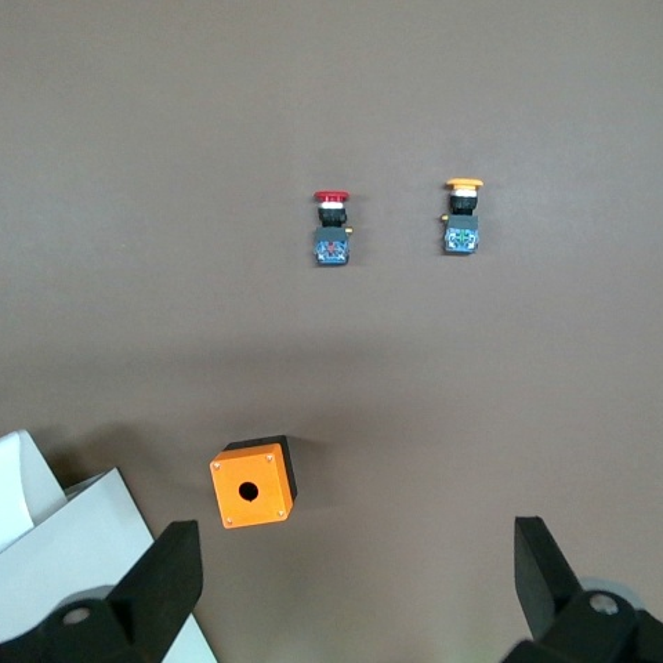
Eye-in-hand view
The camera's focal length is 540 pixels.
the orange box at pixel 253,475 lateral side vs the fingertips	Left
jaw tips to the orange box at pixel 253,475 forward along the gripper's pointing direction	40.2 centimetres
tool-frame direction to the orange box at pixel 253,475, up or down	Down
